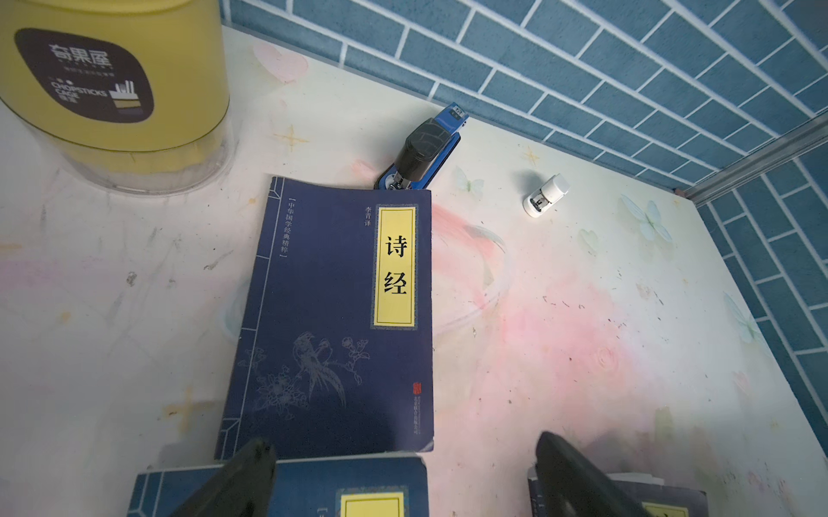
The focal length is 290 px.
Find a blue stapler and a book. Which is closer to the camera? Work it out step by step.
Blue stapler: pixel (432, 141), depth: about 24.7 cm
Book: pixel (329, 390), depth: about 18.9 cm
Compare the depths: 18.9 < 24.7
Closer: book
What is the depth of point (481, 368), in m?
0.249
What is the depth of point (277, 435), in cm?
17.0
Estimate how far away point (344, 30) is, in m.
0.325
